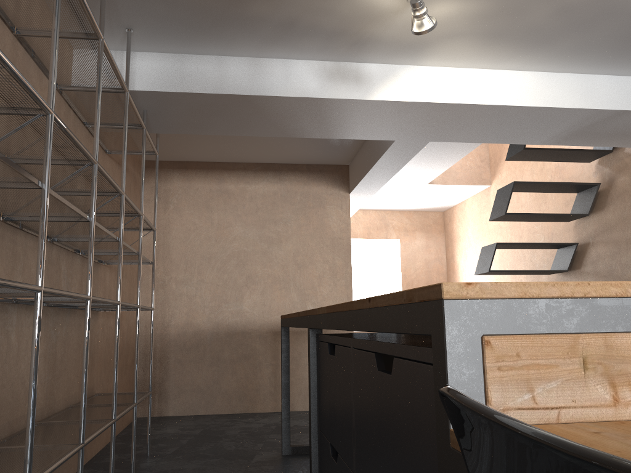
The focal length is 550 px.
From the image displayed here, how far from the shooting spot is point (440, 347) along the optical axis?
31.4 inches

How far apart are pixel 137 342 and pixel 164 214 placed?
2526 mm

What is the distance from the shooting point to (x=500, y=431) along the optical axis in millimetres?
305

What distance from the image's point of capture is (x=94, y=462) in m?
3.54

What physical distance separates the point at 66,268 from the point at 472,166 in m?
5.30

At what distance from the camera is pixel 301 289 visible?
18.6 ft

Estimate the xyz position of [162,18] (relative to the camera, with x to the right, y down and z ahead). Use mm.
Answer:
(-814, -1156, 2915)

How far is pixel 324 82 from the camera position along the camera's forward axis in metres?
3.39

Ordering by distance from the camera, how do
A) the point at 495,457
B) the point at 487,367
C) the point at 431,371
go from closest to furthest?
the point at 495,457 < the point at 487,367 < the point at 431,371

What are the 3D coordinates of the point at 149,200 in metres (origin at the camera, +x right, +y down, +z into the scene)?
(-1.71, -0.36, 5.61)

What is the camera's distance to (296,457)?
3.60 m

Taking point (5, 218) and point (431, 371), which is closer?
point (431, 371)

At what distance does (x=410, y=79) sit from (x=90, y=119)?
2.02 metres

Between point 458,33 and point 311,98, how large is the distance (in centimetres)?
94

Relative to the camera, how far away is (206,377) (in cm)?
541

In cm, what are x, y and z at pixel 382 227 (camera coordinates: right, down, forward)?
(103, -12, 838)

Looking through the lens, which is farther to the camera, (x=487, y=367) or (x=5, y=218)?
(x=5, y=218)

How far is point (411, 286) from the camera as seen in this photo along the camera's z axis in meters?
8.32

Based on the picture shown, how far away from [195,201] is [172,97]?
7.94 feet

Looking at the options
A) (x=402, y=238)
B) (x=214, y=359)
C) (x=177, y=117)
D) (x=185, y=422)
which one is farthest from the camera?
(x=402, y=238)

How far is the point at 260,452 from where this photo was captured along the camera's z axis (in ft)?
12.3

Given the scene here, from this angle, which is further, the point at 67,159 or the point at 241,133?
the point at 241,133

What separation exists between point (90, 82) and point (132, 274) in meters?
2.52
